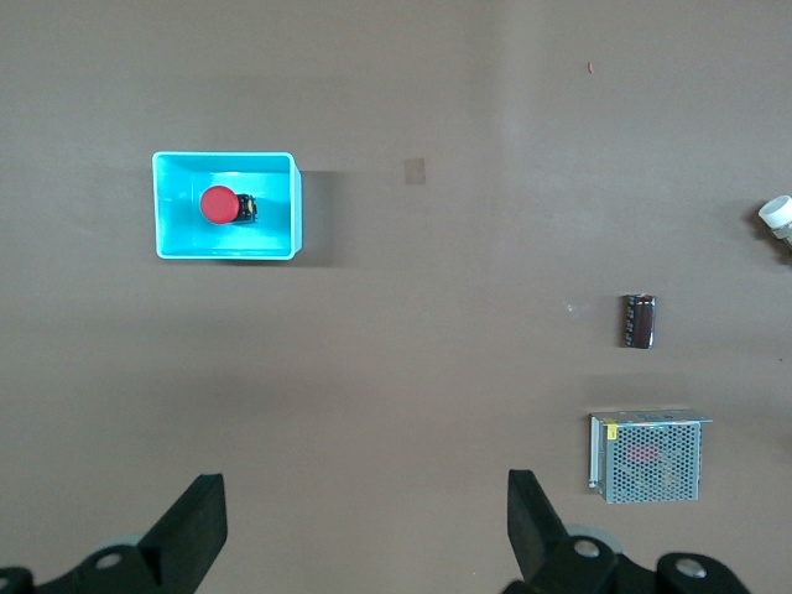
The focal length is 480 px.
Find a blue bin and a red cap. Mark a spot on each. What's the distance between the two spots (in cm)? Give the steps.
Blue bin: at (265, 176), depth ≈ 55.3 cm
Red cap: at (218, 201), depth ≈ 48.1 cm
Gap in the image plane ≈ 5.2 cm
Depth gap = 55.3 − 48.1 = 7.2 cm
Distance = √(gap in the image plane² + depth gap²) = √(5.2² + 7.2²) = 8.9 cm
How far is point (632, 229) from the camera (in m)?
0.560
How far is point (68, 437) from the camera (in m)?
0.593
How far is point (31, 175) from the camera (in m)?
0.553
